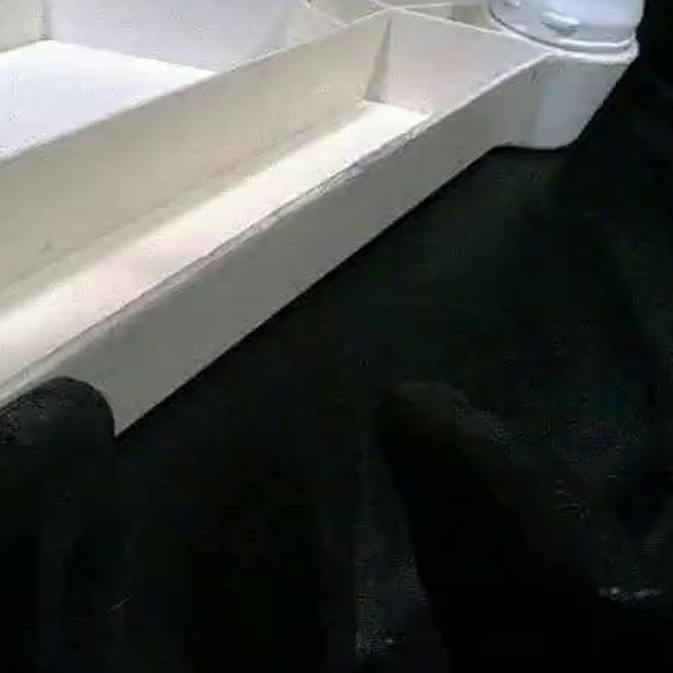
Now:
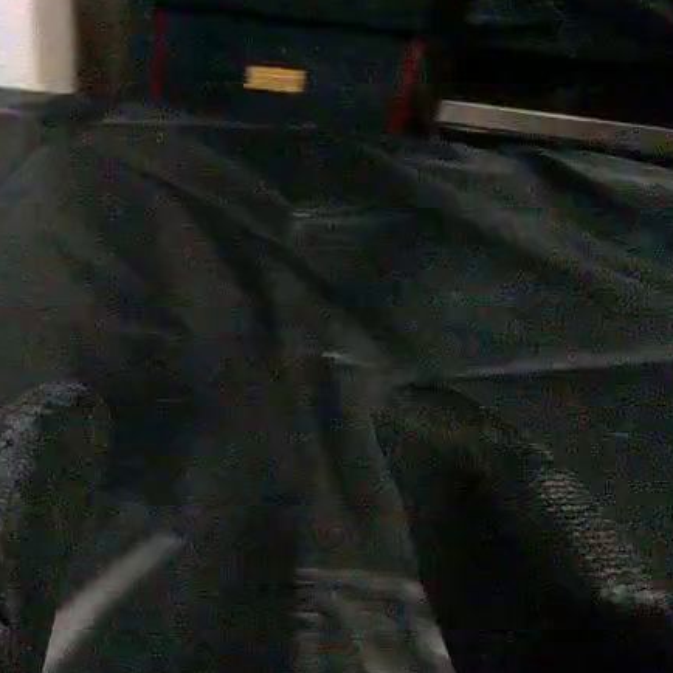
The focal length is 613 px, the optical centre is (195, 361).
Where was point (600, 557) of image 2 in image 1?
on the gripper
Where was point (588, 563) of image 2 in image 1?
on the gripper
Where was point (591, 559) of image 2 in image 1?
on the gripper
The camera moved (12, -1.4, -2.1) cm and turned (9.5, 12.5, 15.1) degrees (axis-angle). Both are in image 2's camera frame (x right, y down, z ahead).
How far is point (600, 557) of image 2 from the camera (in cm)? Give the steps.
Match in image 1: it moves with the camera, so can't triangulate
Depth ≈ 6.3 cm
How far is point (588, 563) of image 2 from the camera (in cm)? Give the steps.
Match in image 1: it moves with the camera, so can't triangulate
Depth ≈ 6.3 cm
